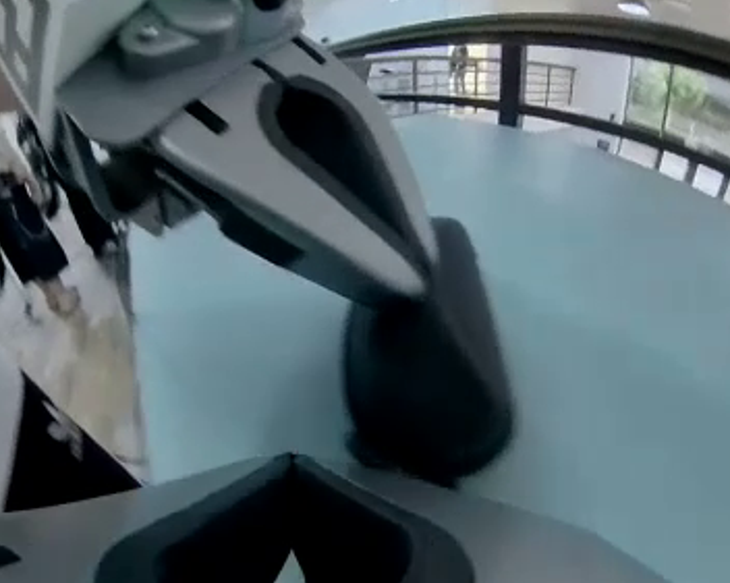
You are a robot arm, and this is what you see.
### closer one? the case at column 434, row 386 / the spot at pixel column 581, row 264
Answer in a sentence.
Looking at the case at column 434, row 386 and the spot at pixel column 581, row 264, what sits nearer the lens is the case at column 434, row 386.

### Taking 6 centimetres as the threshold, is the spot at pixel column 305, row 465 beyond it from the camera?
Yes.

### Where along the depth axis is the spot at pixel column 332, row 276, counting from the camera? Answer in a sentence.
Measured from the camera, the spot at pixel column 332, row 276 is 12.0 centimetres away.

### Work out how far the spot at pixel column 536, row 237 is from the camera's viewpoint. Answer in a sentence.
The spot at pixel column 536, row 237 sits 29.2 centimetres from the camera.

